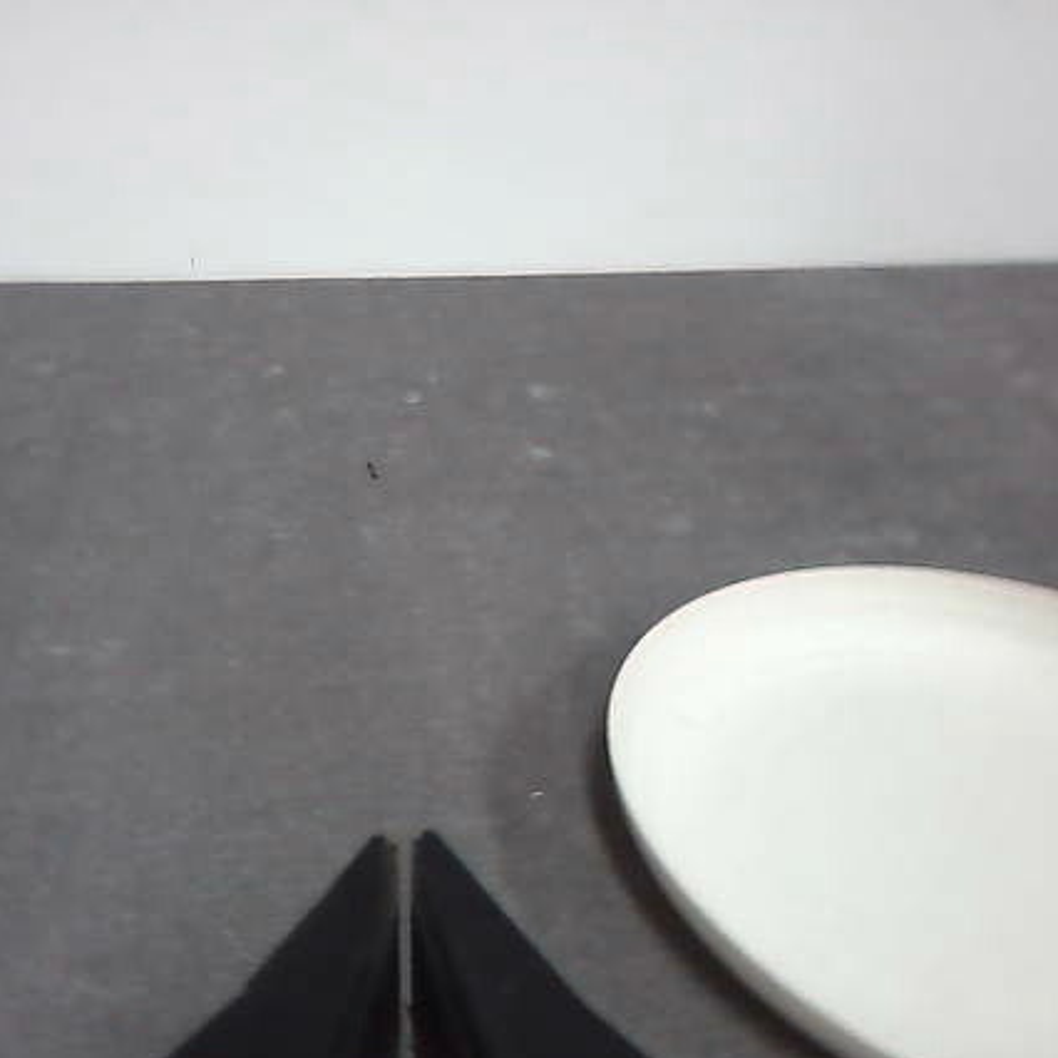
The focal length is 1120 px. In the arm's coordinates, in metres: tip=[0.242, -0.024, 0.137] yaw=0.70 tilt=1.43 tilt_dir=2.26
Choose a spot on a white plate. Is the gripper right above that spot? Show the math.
White plate: pixel (897, 776)
Going straight down, the gripper lands: below the picture
Offset right in the picture ≈ 0.142 m
Offset up in the picture ≈ 0.162 m
Picture right, in the arm's axes = (cos(yaw), sin(yaw)) = (cos(0.70), sin(0.70)) = (0.765, 0.644)
Picture up, in the arm's axes = (-sin(yaw), cos(yaw)) = (-0.644, 0.765)
Move = offset right * picture right + offset up * picture up = 0.142 * (0.765, 0.644) + 0.162 * (-0.644, 0.765) = (0.004, 0.215) m
New position = tip + move = (0.242, -0.024) + (0.004, 0.215) = (0.246, 0.191) m
Length of the move = sqrt(0.004^2 + 0.215^2) = 0.215 m
Lined up (within 0.02 m)? 0.215 >= 0.02, so no
